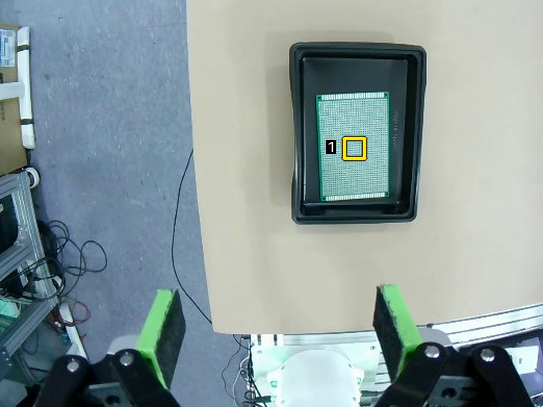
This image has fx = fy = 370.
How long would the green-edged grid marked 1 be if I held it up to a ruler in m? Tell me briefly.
0.120 meters.
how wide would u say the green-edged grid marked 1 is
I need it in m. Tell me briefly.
Just about 0.079 meters.
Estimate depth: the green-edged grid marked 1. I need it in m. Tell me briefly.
Depth: 0.406 meters.
